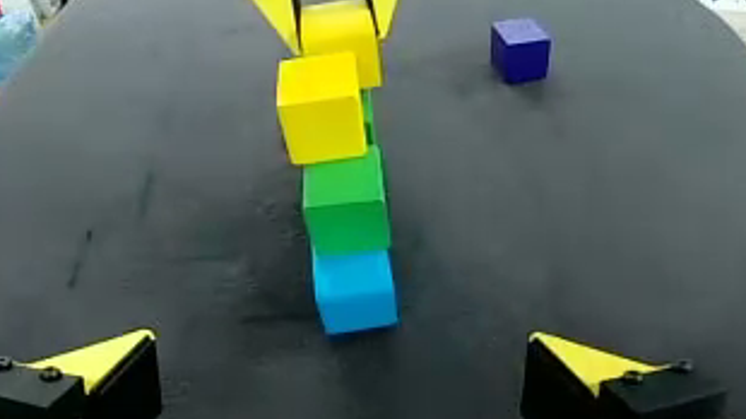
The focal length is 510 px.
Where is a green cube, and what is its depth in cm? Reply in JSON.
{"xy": [345, 205], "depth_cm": 18.3}
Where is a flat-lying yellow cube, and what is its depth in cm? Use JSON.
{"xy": [318, 85], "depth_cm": 18.6}
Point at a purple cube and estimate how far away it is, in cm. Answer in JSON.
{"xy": [520, 46], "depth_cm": 29.7}
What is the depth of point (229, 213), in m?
0.267
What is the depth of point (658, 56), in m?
0.319
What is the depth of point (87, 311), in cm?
22.8
